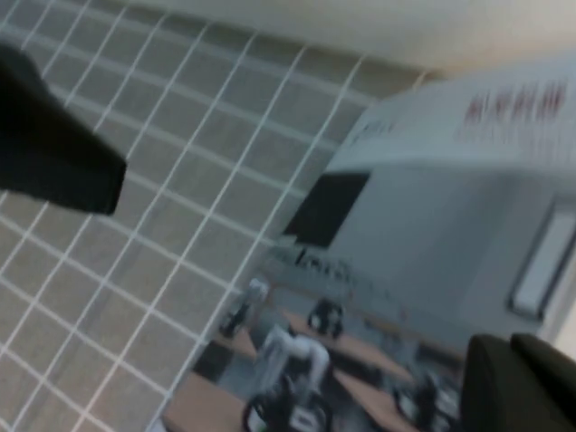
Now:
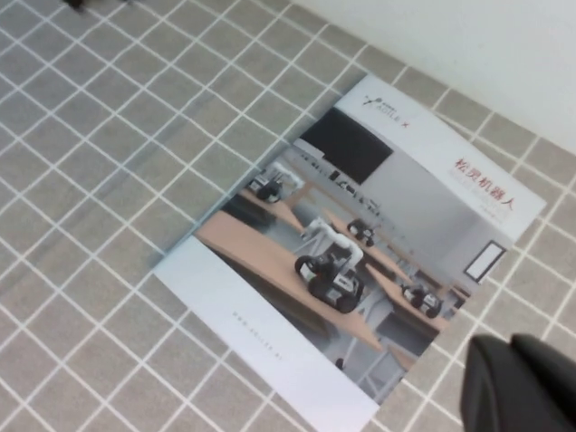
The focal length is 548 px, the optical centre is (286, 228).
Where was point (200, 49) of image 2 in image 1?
[149, 139]
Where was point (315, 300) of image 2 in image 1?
out of view
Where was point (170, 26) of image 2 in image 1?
[114, 120]
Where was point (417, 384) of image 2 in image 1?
out of view
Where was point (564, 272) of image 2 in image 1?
out of view
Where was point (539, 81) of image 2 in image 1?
out of view
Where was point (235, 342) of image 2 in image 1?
out of view
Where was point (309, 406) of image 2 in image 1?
out of view
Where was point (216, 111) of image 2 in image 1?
[176, 219]
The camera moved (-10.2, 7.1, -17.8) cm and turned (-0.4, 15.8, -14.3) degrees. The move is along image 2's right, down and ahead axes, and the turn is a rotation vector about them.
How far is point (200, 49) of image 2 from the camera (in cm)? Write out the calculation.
In image 1: (149, 139)
Lens distortion: small
Without the rotation = (149, 139) rotated by (0.4, -15.8, 14.3) degrees = (5, 70)
Parallax in x = 5 − 200 = -195 px
Pixels from centre = 5 − 286 = -281 px
Depth = (focal length × move right − pixels from centre × move ahead) ÷ parallax = (548 × (-10.2) − (-281) × (-17.8)) ÷ (-195) = (-5589.6 − 5001.8) ÷ (-195) = -10591.4 ÷ (-195) = 54.3 cm
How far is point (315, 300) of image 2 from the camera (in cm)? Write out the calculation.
In image 1: out of view, so can't triangulate
Estimated depth ≈ 45.0 cm
